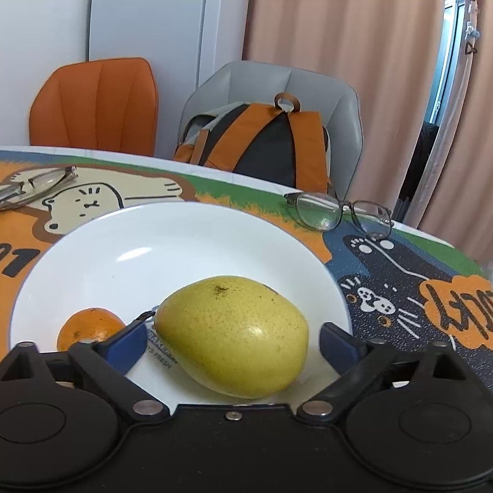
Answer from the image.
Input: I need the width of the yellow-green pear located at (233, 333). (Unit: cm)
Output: approx. 7.3 cm
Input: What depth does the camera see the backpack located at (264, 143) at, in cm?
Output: approx. 58.6 cm
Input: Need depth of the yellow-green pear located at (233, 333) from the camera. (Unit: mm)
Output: approx. 121 mm
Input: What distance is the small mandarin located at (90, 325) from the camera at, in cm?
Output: approx. 13.2 cm
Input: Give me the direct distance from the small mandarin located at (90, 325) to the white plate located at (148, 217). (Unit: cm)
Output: approx. 11.6 cm
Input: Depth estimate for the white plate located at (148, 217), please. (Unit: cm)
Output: approx. 22.6 cm
